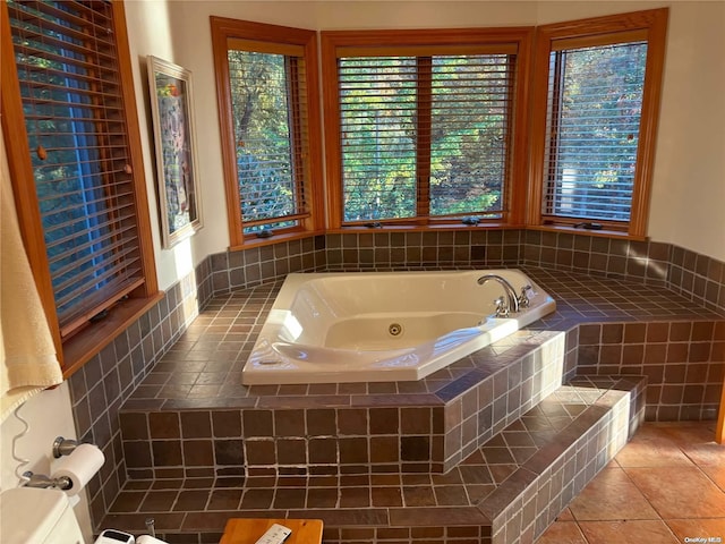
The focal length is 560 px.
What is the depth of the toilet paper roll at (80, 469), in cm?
150.4
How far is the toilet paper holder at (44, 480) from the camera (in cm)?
146.1
